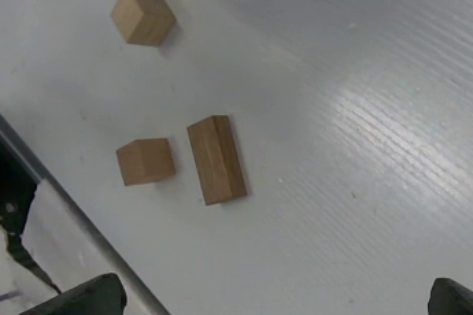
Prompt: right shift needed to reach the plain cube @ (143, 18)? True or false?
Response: False

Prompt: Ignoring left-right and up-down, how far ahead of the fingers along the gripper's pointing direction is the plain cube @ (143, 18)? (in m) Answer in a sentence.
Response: The forward distance from the fingertips along the gripper's axis to the plain cube @ (143, 18) is 0.272 m.

